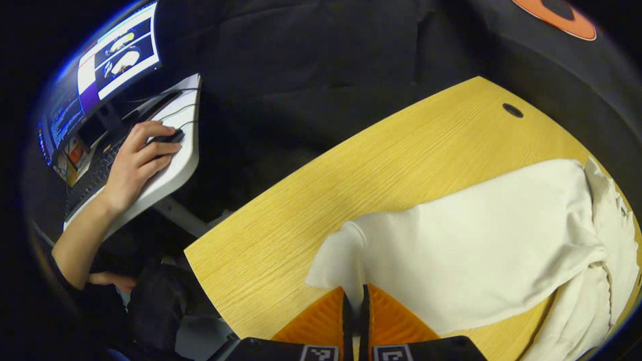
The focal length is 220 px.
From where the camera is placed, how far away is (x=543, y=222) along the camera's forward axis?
160 millimetres

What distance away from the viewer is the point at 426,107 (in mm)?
339

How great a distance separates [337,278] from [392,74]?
719mm

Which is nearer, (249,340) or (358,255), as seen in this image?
(249,340)

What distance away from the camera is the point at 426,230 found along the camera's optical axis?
196 millimetres

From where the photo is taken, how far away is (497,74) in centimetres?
37.8

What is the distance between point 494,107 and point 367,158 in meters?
0.351

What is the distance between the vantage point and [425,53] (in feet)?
1.723

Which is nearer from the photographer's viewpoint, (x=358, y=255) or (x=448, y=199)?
(x=358, y=255)

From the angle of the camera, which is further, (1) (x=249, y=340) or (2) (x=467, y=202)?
(2) (x=467, y=202)

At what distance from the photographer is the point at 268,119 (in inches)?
30.91

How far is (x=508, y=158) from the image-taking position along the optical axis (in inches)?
9.52

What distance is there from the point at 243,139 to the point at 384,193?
0.769 m

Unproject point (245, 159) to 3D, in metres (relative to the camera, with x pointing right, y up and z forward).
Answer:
(-0.351, 0.115, 0.953)

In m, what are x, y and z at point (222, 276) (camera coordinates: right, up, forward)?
(-0.112, -0.112, 0.195)

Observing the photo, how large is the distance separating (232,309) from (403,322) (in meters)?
0.174

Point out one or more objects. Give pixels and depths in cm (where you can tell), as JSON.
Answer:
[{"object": "yellow wooden table", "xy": [361, 174], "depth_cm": 25.6}, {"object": "cream fleece sweatshirt", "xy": [489, 256], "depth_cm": 16.2}, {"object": "black computer mouse", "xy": [169, 138]}, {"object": "lit monitor", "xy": [110, 63]}]

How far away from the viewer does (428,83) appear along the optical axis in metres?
0.614
